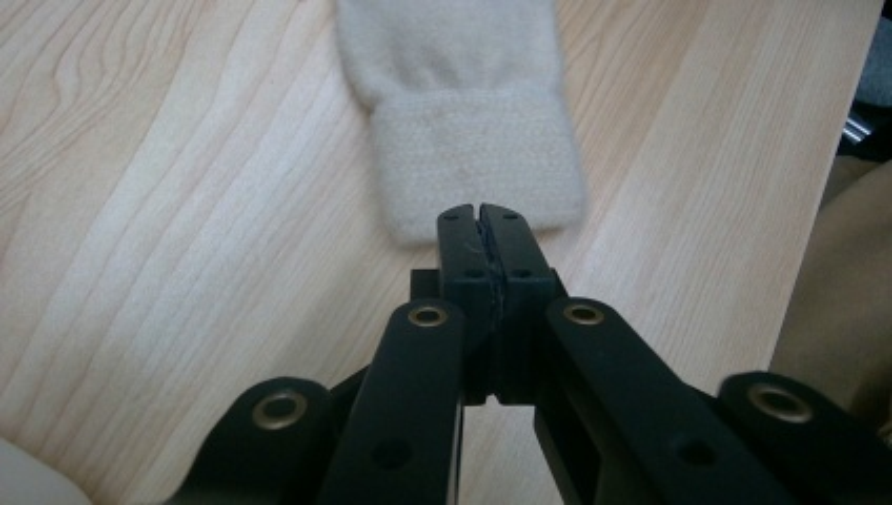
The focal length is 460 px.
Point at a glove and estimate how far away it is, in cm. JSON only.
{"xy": [453, 62], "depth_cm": 16.0}
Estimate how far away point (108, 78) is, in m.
0.163
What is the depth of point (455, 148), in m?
0.159
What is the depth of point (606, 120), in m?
0.190
